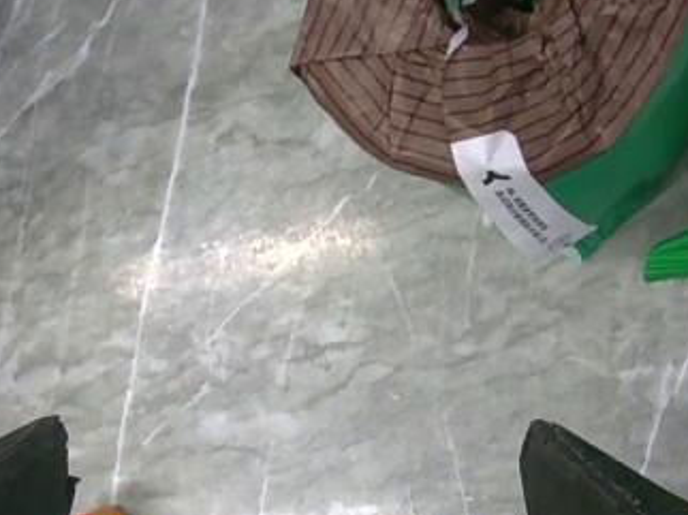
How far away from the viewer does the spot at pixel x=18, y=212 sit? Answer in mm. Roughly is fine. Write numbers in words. four hundred twelve millimetres
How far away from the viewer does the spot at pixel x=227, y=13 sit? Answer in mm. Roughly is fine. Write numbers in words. three hundred eighty-four millimetres
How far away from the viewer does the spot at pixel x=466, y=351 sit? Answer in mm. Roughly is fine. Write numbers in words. three hundred fifty millimetres
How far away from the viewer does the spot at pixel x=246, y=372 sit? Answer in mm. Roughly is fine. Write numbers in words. three hundred seventy-seven millimetres
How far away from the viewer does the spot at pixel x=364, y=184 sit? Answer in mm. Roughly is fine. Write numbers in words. three hundred sixty-five millimetres
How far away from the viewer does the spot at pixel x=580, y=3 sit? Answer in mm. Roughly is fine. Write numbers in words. two hundred thirty-two millimetres
